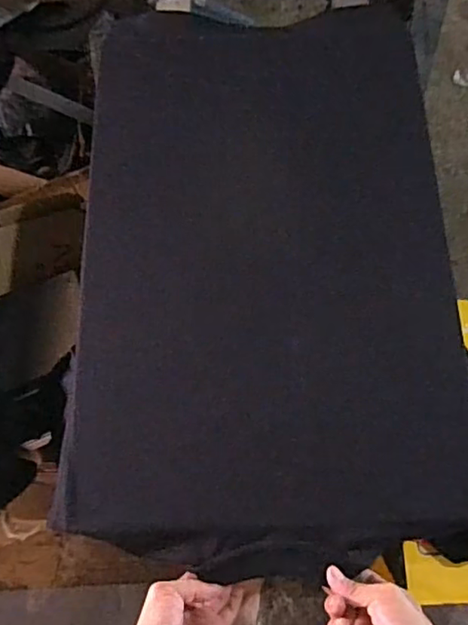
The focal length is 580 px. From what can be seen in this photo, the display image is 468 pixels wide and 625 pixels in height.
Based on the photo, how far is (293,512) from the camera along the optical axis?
1.846 feet

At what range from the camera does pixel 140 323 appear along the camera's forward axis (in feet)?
2.049

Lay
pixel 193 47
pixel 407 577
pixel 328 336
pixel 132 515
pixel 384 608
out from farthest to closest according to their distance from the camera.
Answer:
1. pixel 407 577
2. pixel 193 47
3. pixel 328 336
4. pixel 132 515
5. pixel 384 608

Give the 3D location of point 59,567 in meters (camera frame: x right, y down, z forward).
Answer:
(-0.420, 0.618, 1.388)

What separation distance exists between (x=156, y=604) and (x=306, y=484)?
0.178 metres

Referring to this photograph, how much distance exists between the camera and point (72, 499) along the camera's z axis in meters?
0.563

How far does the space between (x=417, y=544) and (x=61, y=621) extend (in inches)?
35.45

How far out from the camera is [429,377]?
0.594 meters

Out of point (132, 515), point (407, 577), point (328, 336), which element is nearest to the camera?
point (132, 515)

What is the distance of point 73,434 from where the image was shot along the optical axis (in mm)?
585

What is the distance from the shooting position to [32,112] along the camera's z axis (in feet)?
4.143

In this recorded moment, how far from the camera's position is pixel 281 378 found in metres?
0.603

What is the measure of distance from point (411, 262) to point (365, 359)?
0.126 metres

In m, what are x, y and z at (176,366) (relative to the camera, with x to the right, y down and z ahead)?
(-0.060, 0.059, 0.613)

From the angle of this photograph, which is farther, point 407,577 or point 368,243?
point 407,577

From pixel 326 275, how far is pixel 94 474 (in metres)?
0.324

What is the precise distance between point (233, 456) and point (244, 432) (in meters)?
0.027

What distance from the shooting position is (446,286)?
2.068 ft

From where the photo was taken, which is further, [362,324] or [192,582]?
[362,324]

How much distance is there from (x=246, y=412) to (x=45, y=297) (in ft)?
1.221

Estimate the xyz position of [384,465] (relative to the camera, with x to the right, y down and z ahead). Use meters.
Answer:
(0.152, 0.155, 0.574)

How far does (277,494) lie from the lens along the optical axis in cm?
56.8

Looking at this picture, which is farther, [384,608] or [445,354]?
[445,354]
